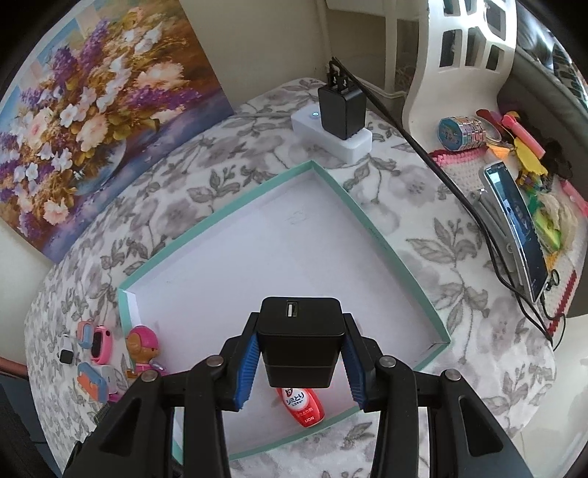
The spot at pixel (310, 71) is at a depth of 40.3 cm.
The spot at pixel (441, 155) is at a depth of 25.8 cm.
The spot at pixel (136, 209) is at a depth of 31.0 cm.
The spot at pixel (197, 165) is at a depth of 31.6 cm.
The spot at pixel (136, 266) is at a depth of 26.8 cm.
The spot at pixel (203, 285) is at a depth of 23.5 cm.
